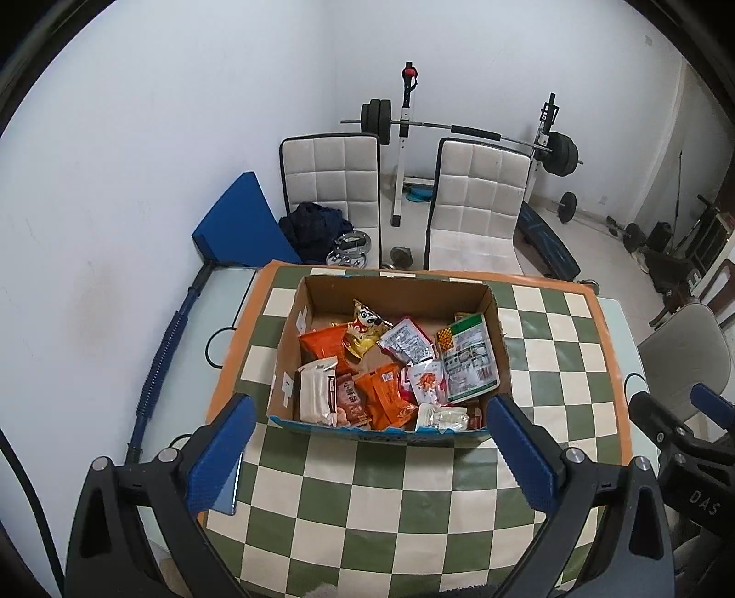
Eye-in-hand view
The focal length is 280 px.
**depth of the cardboard box at 391,295
Measure in m. Format: JSON**
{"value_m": 0.484}

